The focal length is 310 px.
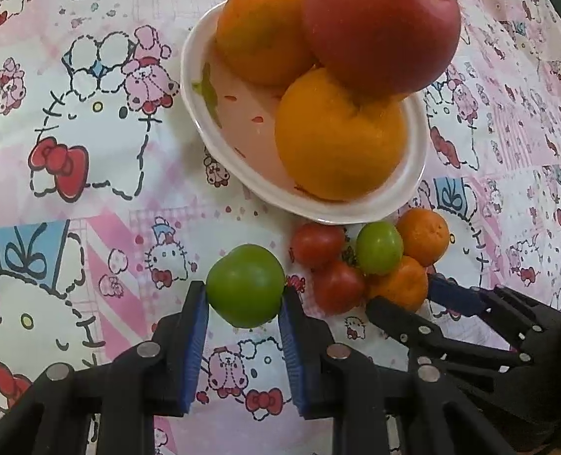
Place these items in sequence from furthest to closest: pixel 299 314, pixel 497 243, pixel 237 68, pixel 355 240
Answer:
pixel 497 243 > pixel 355 240 > pixel 237 68 > pixel 299 314

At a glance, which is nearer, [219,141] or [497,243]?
[219,141]

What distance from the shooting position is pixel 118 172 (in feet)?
0.495

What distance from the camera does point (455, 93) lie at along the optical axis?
285mm

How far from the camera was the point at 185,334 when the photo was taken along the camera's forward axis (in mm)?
85

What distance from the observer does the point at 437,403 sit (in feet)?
0.191

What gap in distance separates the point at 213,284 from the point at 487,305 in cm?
18.2

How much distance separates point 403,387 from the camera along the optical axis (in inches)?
2.72

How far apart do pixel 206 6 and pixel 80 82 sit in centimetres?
12.1

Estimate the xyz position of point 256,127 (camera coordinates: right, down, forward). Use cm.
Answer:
(-1.5, -6.8, 20.0)

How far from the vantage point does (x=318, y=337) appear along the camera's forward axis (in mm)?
91

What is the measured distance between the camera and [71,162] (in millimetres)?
139

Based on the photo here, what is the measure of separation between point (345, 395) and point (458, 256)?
23.8 cm

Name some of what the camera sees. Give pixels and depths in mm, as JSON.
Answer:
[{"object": "pink cartoon-print cloth", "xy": [52, 176], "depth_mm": 133}, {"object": "green fruit", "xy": [246, 285], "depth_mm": 108}, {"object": "red apple", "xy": [382, 9], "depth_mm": 94}]

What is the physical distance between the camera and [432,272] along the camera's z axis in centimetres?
23.3

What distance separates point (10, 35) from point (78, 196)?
17.0cm

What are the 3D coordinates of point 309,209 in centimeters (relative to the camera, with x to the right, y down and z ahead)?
(1.7, -1.1, 17.6)

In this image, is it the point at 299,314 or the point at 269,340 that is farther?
the point at 269,340
